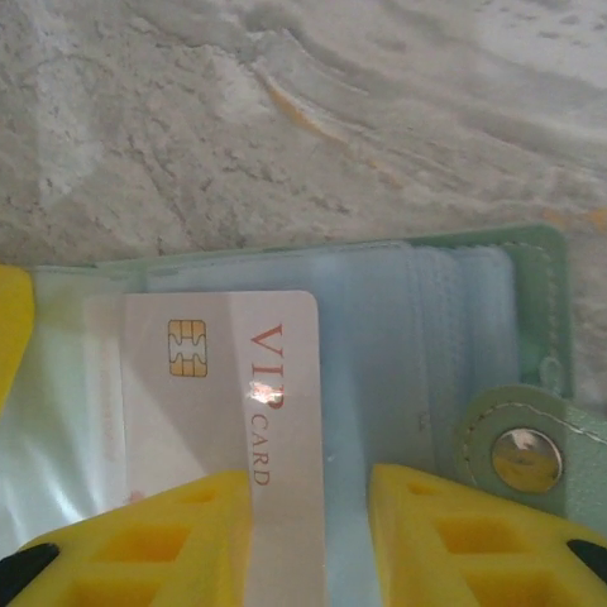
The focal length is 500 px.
In tool terms, how much left/right and up/down until the tool tip points at the pale credit card at (x=221, y=388)? That's 1.7 centimeters left and 1.6 centimeters up.
How far should I advance the hand so its fingertips are level with the pale credit card at (x=221, y=388)? Around 1.1 centimeters forward.
